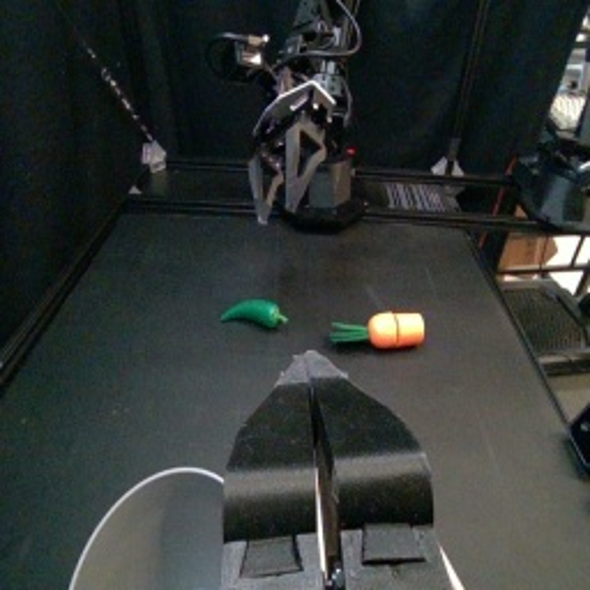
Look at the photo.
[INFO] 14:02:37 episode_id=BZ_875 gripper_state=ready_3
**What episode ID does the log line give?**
The episode ID in the log line is BZ_875.

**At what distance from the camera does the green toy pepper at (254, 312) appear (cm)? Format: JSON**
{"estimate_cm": 55.2}

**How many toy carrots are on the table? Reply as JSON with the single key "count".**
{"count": 1}

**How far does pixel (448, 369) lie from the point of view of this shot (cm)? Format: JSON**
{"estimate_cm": 51.0}

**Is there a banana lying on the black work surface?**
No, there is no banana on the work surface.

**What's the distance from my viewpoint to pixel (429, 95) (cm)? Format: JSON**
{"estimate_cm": 91.4}

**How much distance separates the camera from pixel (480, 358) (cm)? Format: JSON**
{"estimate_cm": 52.4}

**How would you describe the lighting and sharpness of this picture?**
The scene is mostly dark with dim lighting, and the picture looks slightly soft and grainy.

